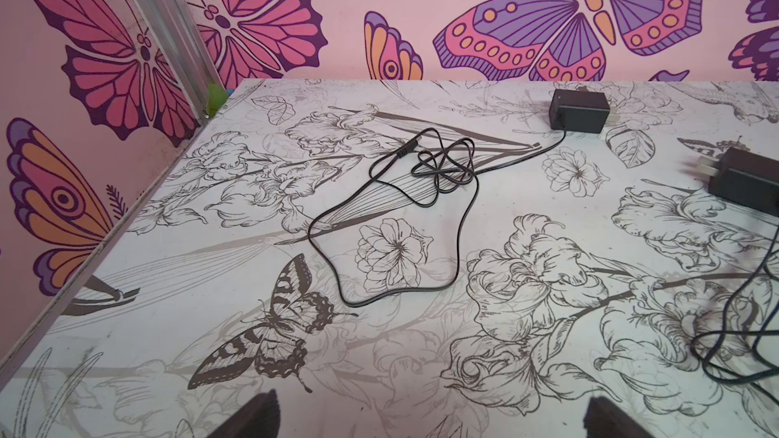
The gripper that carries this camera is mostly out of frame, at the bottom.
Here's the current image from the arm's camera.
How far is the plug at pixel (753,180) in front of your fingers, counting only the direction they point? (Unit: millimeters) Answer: 169 millimeters or so.
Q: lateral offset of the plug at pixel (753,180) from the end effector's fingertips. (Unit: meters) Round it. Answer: My estimate is 0.25 meters to the right.
